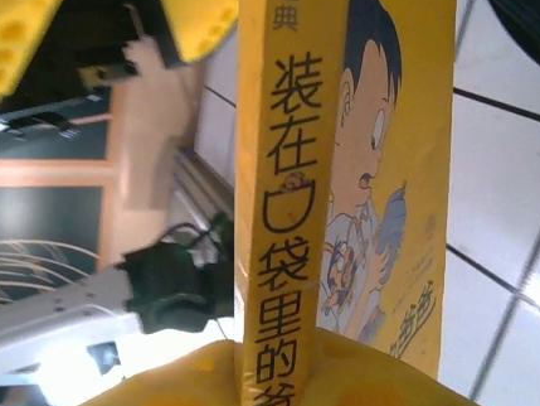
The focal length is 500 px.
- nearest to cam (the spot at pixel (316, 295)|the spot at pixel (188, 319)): the spot at pixel (316, 295)
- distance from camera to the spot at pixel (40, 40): 8 in
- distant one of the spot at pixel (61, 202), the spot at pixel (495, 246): the spot at pixel (61, 202)
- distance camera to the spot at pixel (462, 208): 13 in
